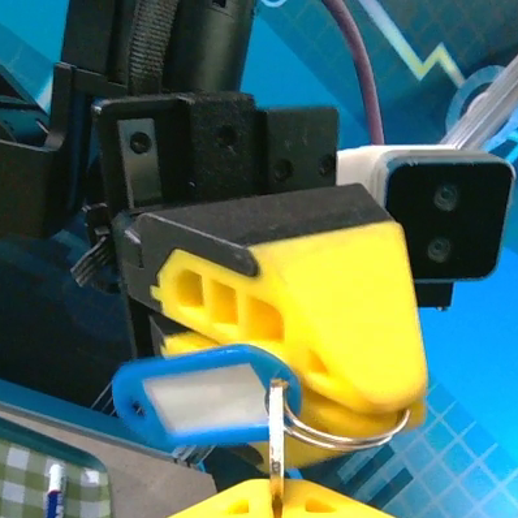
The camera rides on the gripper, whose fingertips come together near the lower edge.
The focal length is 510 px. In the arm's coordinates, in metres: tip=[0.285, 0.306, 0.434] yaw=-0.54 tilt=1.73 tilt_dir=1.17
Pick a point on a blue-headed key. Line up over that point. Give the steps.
Blue-headed key: at (201, 397)
Spot straight below the gripper: (278, 506)
Gap right in the image ~ -0.019 m
Gap up in the image ~ 0.030 m
Image right, in the arm's axes = (cos(yaw), sin(yaw)) = (cos(-0.54), sin(-0.54)) = (0.858, -0.514)
Image up, in the arm's axes = (-sin(yaw), cos(yaw)) = (0.514, 0.858)
Move = gap right * image right + gap up * image up = -0.019 * (0.858, -0.514) + 0.030 * (0.514, 0.858) = (-0.001, 0.036) m
New position = tip + move = (0.285, 0.306) + (-0.001, 0.036) = (0.284, 0.342) m
Distance to move = sqrt((-0.001)**2 + 0.036**2) = 0.036 m
Lined up already (within 0.02 m)? 0.036 >= 0.02, so no
